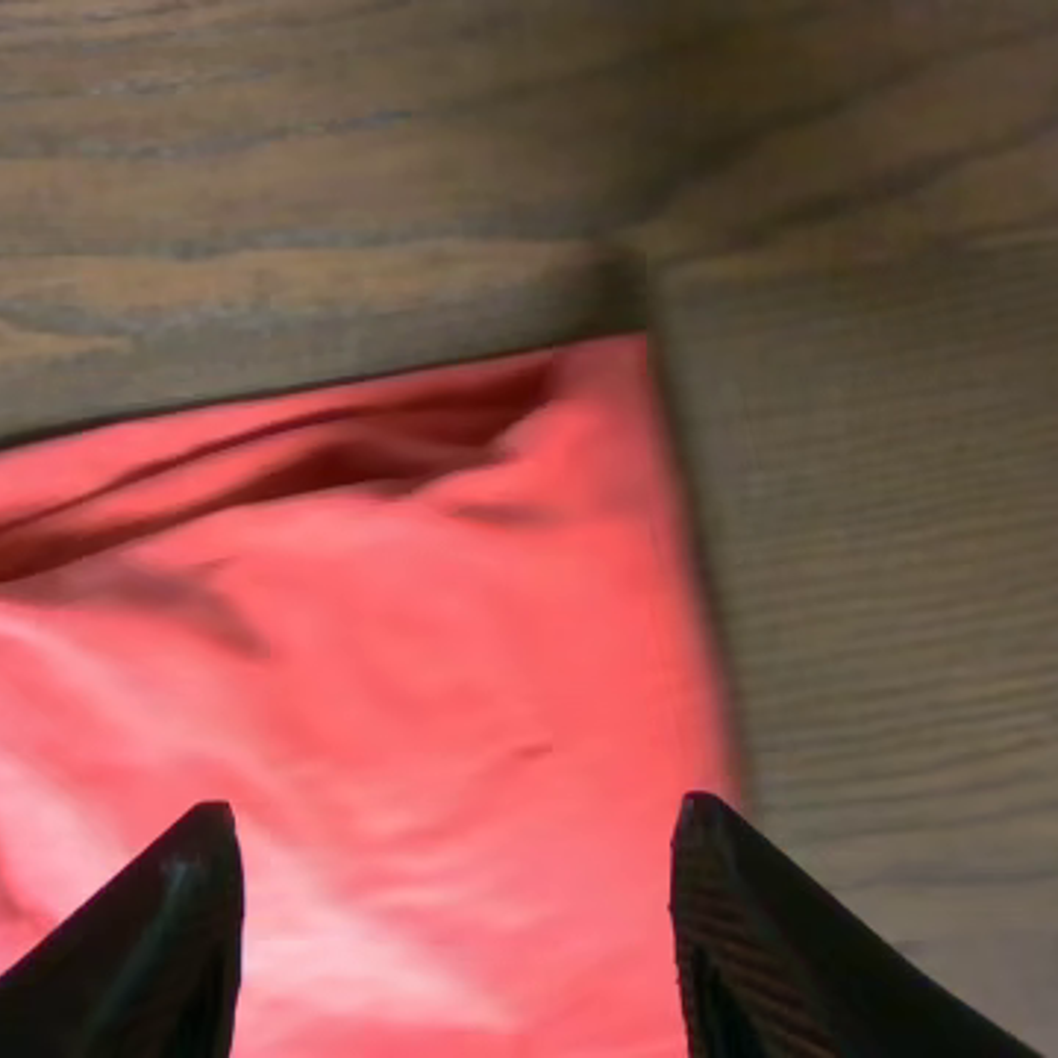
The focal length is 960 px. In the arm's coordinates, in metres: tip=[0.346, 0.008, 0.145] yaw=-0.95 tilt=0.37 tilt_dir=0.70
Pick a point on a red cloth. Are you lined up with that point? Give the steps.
Red cloth: pixel (312, 606)
Spot straight below the gripper: (470, 633)
Gap right in the image ≈ -0.039 m
Gap up in the image ≈ 0.007 m
Image right, in the arm's axes = (cos(yaw), sin(yaw)) = (cos(-0.95), sin(-0.95)) = (0.582, -0.813)
Image up, in the arm's axes = (-sin(yaw), cos(yaw)) = (0.813, 0.582)
Move = gap right · image right + gap up · image up = -0.039 · (0.582, -0.813) + 0.007 · (0.813, 0.582) = (-0.017, 0.036) m
Goal = tip + move = (0.346, 0.008) + (-0.017, 0.036) = (0.329, 0.044) m
Length of the move = √((-0.017)² + 0.036²) = 0.040 m
Lined up (within 0.02 m)? 0.040 ≥ 0.02, so no
